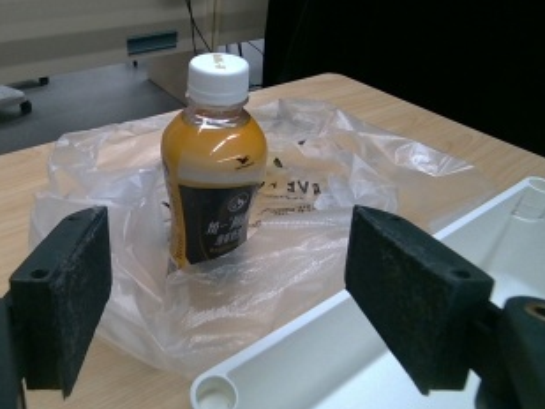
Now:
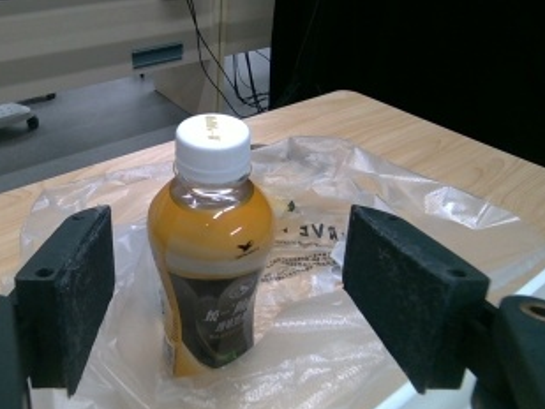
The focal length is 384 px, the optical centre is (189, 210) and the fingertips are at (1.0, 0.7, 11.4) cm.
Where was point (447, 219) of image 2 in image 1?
[414, 170]
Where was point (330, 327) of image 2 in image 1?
[312, 226]
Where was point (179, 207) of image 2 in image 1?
[189, 127]
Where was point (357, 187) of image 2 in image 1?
[338, 148]
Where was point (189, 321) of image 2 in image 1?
[193, 233]
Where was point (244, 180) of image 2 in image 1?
[242, 108]
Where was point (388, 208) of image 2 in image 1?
[367, 166]
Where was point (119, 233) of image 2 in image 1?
[128, 174]
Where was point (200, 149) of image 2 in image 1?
[209, 74]
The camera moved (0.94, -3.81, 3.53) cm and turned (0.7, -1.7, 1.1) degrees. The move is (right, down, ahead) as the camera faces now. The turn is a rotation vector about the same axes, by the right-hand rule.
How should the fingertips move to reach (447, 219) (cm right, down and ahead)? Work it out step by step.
Match in image 1: (414, 170)
Lens distortion: small
Without the rotation = (414, 170) rotated by (-0.7, 1.7, -1.1) degrees = (428, 170)
Parallax in y = 170 − 219 = -49 px
Pixels from centre = 170 − 210 = -40 px
Depth = (focal length × move down − pixels from centre × move ahead) ÷ parallax = (384 × (-3.81) − (-40) × 3.53) ÷ (-49) = (-1463.04 − (-141.2)) ÷ (-49) = -1321.84 ÷ (-49) = 27.0 cm
Right of the camera = (x − centre x) × depth ÷ focal length = (447 − 189) × 27.0 ÷ 384 = 18.1 cm
Down from the camera = (y − centre y) × depth ÷ focal length = (219 − 210) × 27.0 ÷ 384 = 0.6 cm
Offset = (right, down, depth) − fingertips = (18.1, 0.6, 27.0) − (1.0, 0.7, 11.4) = (17.1, -0.1, 15.6) cm
Between the fingers? no
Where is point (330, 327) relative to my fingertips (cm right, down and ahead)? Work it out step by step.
Match in image 1: (312, 226)
Lens distortion: small
Without the rotation = (312, 226) rotated by (-0.7, 1.7, -1.1) degrees = (325, 228)
Parallax in y = 228 − 327 = -99 px
Pixels from centre = 228 − 210 = 18 px
Depth = (focal length × move down − pixels from centre × move ahead) ÷ parallax = (384 × (-3.81) − 18 × 3.53) ÷ (-99) = (-1463.04 − 63.54) ÷ (-99) = -1526.58 ÷ (-99) = 15.4 cm
Right of the camera = (x − centre x) × depth ÷ focal length = (330 − 189) × 15.4 ÷ 384 = 5.7 cm
Down from the camera = (y − centre y) × depth ÷ focal length = (327 − 210) × 15.4 ÷ 384 = 4.7 cm
Offset = (right, down, depth) − fingertips = (5.7, 4.7, 15.4) − (1.0, 0.7, 11.4) = (4.7, 4.0, 4.0) cm
Between the fingers? no
